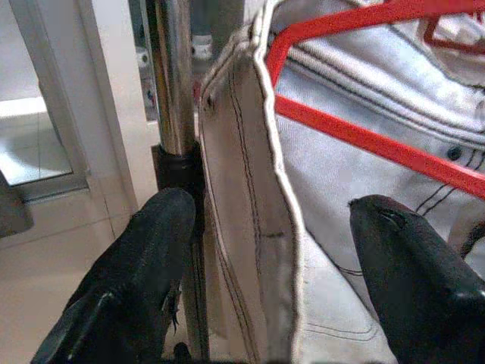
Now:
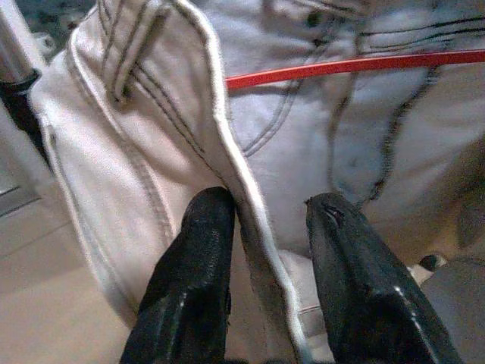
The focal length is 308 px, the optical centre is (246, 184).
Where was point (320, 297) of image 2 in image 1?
on the gripper
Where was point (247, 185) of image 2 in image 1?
moved
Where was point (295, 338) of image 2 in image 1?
moved
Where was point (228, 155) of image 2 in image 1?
moved
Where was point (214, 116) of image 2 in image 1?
moved
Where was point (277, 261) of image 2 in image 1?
moved
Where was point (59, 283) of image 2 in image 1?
hidden
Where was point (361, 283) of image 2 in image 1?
on the gripper
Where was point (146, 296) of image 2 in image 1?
on the gripper
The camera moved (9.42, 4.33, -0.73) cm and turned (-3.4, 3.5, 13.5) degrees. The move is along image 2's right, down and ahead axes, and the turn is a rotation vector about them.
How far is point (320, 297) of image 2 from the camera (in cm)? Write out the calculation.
Same point in image 1: it moves with the camera, so can't triangulate
Estimated depth ≈ 7.8 cm
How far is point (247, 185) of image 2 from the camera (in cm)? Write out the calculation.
Same point in image 1: it moved, so can't triangulate
Estimated depth ≈ 8.2 cm
